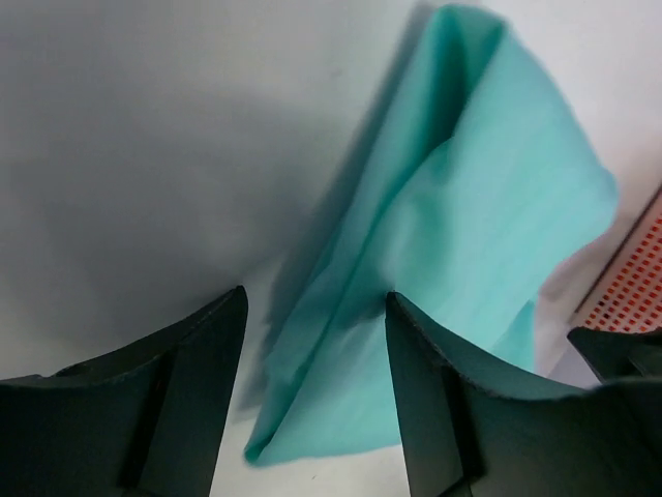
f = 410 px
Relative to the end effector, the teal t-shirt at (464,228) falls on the right.
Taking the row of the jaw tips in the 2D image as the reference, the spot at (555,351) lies below it.
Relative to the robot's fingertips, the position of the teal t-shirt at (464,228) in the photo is higher.
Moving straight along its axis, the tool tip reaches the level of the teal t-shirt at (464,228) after 3.6 centimeters.
